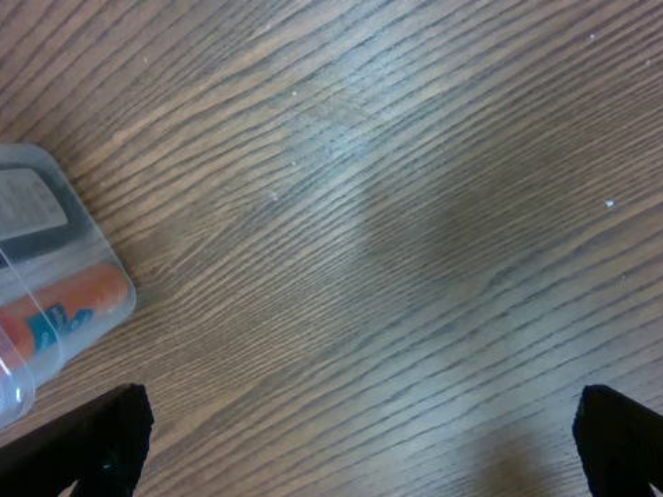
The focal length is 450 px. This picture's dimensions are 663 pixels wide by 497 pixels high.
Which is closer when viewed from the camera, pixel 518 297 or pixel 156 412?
pixel 518 297

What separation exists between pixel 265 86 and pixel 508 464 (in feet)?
0.831

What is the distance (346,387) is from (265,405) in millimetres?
54

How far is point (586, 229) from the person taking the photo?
0.216m

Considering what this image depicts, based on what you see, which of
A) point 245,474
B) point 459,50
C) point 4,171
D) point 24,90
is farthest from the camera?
point 245,474

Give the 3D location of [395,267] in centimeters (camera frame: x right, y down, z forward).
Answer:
(3.5, 1.0, 24.0)

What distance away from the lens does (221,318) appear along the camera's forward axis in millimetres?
270

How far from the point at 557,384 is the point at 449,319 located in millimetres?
70

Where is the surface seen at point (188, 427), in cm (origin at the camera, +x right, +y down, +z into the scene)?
(-9.3, 11.7, 29.7)

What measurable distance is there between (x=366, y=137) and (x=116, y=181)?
0.474 ft

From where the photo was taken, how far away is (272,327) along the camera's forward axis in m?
0.265

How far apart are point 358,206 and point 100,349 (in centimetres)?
19.3

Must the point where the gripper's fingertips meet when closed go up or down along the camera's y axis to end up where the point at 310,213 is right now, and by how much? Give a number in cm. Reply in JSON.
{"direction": "up", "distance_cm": 5.3}

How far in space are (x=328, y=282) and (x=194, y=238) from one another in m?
0.081

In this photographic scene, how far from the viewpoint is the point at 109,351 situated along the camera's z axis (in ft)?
0.959

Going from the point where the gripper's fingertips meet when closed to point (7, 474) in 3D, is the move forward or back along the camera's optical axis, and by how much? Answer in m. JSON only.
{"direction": "back", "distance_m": 0.033}

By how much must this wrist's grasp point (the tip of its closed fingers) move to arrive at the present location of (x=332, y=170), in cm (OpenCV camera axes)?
(-0.5, -7.5, 13.8)

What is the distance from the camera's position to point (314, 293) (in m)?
0.254

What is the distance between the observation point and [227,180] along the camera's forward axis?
9.68 inches

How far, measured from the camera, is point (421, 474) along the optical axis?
27.2cm

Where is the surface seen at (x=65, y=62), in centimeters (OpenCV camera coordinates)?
(-14.3, -10.0, 24.7)

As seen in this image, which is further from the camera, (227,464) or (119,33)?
(227,464)

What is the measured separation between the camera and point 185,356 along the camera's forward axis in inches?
11.11

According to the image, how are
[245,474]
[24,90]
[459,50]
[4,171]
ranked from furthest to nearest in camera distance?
[245,474] > [24,90] > [4,171] > [459,50]

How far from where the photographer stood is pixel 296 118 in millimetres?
230

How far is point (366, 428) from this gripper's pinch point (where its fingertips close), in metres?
0.192

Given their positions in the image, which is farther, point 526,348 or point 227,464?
point 227,464
